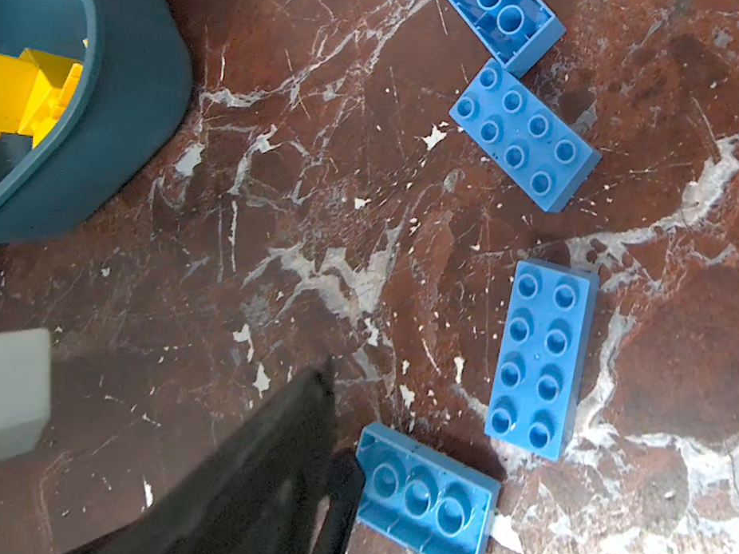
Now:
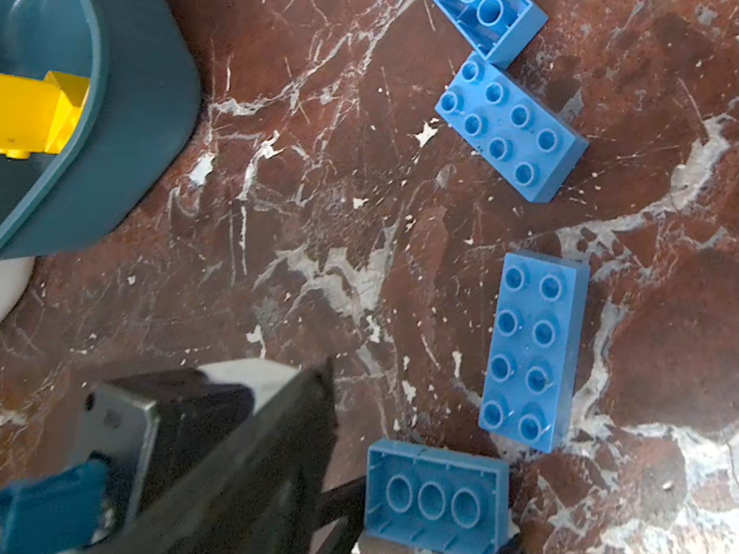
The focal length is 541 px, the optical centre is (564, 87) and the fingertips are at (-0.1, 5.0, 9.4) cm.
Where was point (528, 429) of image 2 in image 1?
[536, 437]
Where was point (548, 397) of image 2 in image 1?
[558, 405]
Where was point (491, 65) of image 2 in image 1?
[509, 73]
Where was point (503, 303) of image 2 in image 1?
[515, 310]
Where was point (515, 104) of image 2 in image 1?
[533, 113]
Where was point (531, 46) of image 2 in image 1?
[547, 57]
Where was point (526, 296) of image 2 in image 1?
[539, 304]
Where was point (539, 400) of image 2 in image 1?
[550, 408]
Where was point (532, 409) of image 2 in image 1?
[542, 417]
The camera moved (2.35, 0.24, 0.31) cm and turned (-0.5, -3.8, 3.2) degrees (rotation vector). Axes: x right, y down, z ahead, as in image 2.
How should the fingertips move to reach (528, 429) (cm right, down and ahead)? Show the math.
Match in image 1: (536, 437)
Lens distortion: small
Corrected for the turn = (536, 437) rotated by (0.5, 3.8, -3.2) degrees = (591, 430)
Disparity in x = 591 - 528 = 63 px
Pixels from centre = 591 - 564 = 27 px
Depth = (focal length * move right - pixels from centre * move ahead) / disparity = (541 * 2.35 - 27 * 0.31) / 63 = (1271.35 - 8.37) / 63 = 1262.98 / 63 = 20.0 cm
Right of the camera: about -1.3 cm
Down from the camera: about 11.8 cm
From the fingertips = (right, down, depth) - fingertips = (-1.3, 11.8, 20.0) - (-0.1, 5.0, 9.4) = (-1.2, 6.8, 10.6) cm
Is that point where the fingertips would close? no
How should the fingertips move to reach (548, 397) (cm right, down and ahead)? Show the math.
Match in image 1: (558, 405)
Lens distortion: small
Corrected for the turn = (558, 405) rotated by (0.5, 3.8, -3.2) degrees = (611, 398)
Disparity in x = 611 - 548 = 63 px
Pixels from centre = 611 - 564 = 47 px
Depth = (focal length * move right - pixels from centre * move ahead) / disparity = (541 * 2.35 - 47 * 0.31) / 63 = (1271.35 - 14.57) / 63 = 1256.78 / 63 = 19.9 cm
Right of the camera: about -0.6 cm
Down from the camera: about 10.6 cm
From the fingertips = (right, down, depth) - fingertips = (-0.6, 10.6, 19.9) - (-0.1, 5.0, 9.4) = (-0.5, 5.6, 10.5) cm
Is that point where the fingertips would close? no
